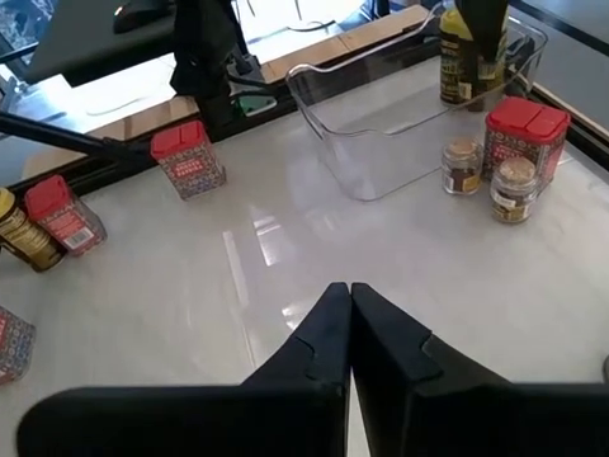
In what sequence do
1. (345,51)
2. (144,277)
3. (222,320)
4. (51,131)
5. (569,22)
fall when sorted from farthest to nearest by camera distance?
1. (569,22)
2. (345,51)
3. (51,131)
4. (144,277)
5. (222,320)

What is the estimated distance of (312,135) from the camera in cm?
58.2

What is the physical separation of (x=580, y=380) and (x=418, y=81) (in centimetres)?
44.8

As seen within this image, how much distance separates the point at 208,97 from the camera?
1.896 feet

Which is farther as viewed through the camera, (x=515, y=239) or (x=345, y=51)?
(x=345, y=51)

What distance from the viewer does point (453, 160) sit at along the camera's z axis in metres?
0.418

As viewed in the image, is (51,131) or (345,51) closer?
(51,131)

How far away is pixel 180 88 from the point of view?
0.559m

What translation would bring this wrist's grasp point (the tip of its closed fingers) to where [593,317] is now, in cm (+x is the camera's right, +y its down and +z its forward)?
(22.6, 5.5, 22.4)

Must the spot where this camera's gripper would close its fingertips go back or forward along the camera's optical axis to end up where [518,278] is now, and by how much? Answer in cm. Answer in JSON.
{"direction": "forward", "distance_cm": 26.2}

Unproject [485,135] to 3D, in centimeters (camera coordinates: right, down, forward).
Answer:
(18.2, -9.4, 40.9)

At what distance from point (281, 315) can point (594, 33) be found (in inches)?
95.14

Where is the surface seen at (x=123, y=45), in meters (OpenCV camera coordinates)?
(-0.361, -0.366, 0.826)

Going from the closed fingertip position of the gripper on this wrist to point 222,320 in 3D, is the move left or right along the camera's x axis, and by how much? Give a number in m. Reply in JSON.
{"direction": "left", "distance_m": 0.096}

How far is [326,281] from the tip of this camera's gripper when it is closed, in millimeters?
313

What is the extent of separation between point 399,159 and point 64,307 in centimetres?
42.1

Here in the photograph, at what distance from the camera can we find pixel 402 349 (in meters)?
0.067

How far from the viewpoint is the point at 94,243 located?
53.5cm

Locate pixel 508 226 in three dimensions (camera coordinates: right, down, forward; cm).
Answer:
(20.5, -0.2, 40.8)

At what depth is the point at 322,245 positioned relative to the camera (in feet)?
1.481

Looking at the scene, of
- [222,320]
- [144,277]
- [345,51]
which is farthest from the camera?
[345,51]

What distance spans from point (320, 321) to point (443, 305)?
322 mm

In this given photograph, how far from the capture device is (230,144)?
0.618 meters

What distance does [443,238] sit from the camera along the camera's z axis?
41.9 cm

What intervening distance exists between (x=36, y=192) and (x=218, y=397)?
56.6cm

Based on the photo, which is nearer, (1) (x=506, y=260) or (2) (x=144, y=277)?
(1) (x=506, y=260)

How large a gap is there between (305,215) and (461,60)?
0.260m
